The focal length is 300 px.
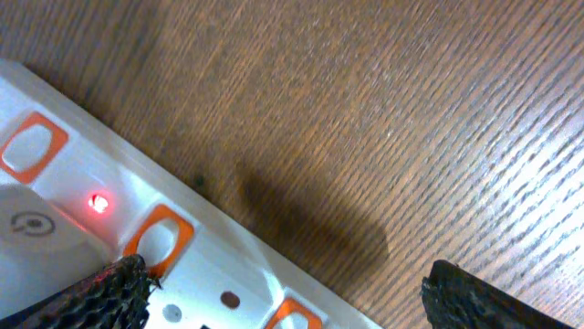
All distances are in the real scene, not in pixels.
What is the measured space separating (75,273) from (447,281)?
0.10 metres

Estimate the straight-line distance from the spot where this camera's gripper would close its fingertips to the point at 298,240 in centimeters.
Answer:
2.4

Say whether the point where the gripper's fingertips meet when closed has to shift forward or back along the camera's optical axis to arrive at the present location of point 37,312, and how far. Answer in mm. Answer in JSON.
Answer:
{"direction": "back", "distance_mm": 35}

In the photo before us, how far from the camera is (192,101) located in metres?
0.11

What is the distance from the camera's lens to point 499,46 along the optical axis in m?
0.10

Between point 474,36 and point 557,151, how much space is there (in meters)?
0.05

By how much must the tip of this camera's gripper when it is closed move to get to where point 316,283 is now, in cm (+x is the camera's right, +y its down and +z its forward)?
(1.1, 1.3, 2.2)

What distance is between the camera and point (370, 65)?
10.4 cm

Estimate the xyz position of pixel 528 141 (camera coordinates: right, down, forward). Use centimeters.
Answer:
(8.4, -0.8, 10.3)

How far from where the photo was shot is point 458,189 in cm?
10.8

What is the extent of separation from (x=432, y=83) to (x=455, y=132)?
0.063ft

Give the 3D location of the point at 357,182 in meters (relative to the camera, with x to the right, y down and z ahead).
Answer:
(0.026, 0.007, 0.112)

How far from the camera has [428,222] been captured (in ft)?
0.37

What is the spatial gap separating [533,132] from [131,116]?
0.15m

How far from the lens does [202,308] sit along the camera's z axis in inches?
4.10

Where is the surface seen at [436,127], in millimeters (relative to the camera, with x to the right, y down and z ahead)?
(53, -13, 105)

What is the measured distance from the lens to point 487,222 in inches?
4.31

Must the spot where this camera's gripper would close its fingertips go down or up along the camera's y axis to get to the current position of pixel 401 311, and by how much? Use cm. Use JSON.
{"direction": "down", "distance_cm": 2.6}

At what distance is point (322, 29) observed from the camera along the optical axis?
104mm

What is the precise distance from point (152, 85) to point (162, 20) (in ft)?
0.08

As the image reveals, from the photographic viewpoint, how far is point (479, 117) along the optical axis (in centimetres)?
10.3

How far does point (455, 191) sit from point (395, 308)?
0.05 m
